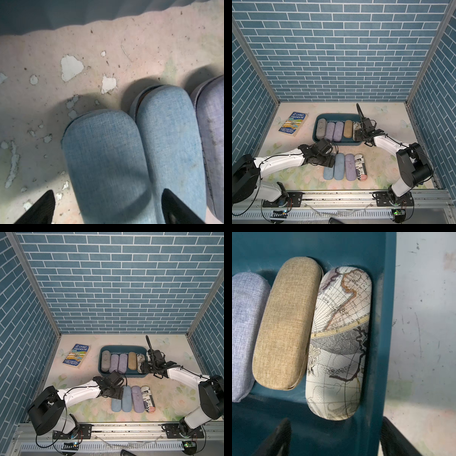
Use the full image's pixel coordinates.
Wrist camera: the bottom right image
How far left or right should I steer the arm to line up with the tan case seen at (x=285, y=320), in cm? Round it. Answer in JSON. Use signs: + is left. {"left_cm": 5}
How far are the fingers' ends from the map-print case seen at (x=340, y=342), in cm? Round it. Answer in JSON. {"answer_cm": 7}
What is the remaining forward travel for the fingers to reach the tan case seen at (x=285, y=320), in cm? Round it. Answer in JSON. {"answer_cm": 8}
